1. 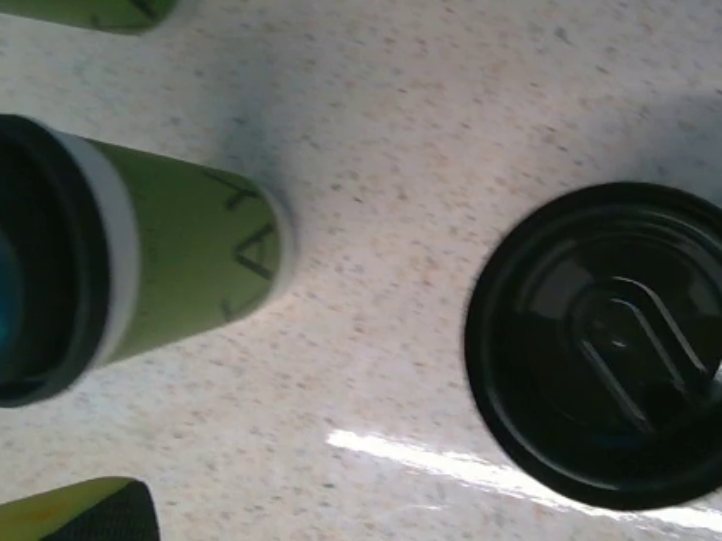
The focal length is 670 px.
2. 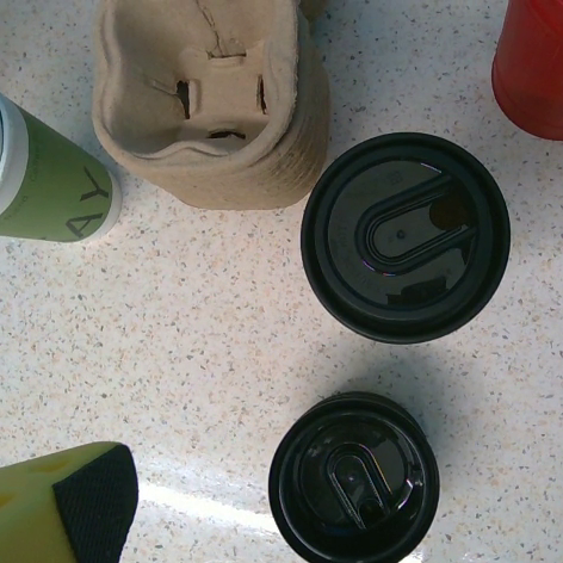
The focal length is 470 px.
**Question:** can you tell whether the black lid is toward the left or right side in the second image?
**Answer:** right

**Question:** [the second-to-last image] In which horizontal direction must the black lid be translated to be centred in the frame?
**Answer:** right

